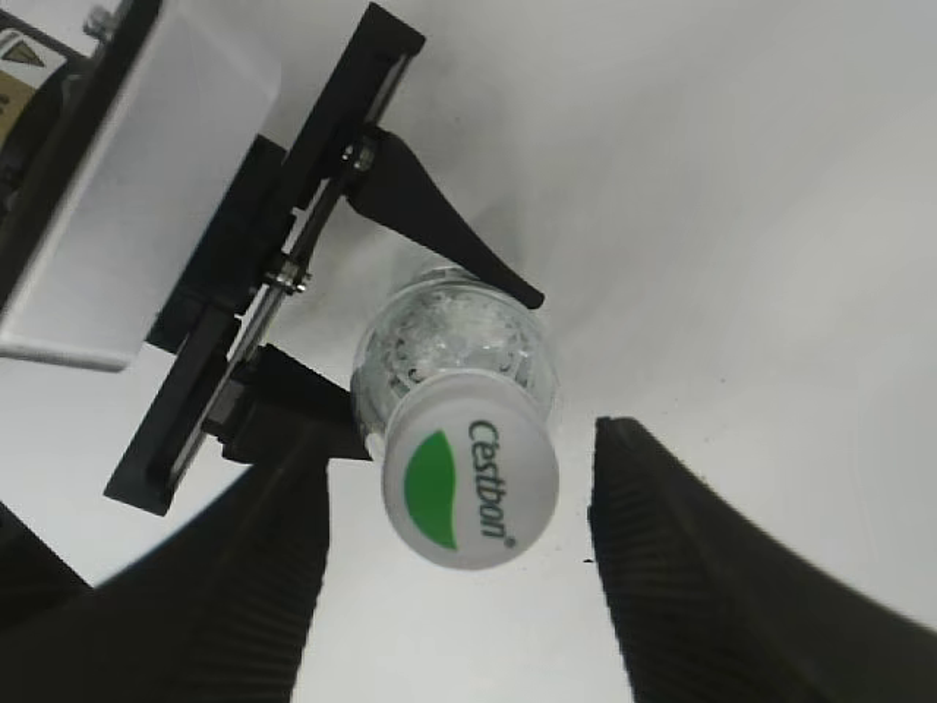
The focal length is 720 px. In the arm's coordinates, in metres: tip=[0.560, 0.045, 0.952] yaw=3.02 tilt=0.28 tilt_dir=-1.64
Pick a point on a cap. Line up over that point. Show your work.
Cap: at (470, 482)
Spot straight below the gripper: (465, 471)
Error right in the picture: about 0.001 m
Error up in the picture: about -0.002 m
Picture right, in the arm's axes = (cos(yaw), sin(yaw)) = (cos(3.02), sin(3.02)) = (-0.993, 0.121)
Picture up, in the arm's axes = (-sin(yaw), cos(yaw)) = (-0.121, -0.993)
Move = error right * picture right + error up * picture up = 0.001 * (-0.993, 0.121) + (-0.002) * (-0.121, -0.993) = (-0.001, 0.002) m
Target = tip + move = (0.560, 0.045) + (-0.001, 0.002) = (0.559, 0.047) m
Length of the move = sqrt((-0.001)^2 + 0.002^2) = 0.002 m
Already lined up (within 0.02 m)? 0.002 < 0.02, so yes
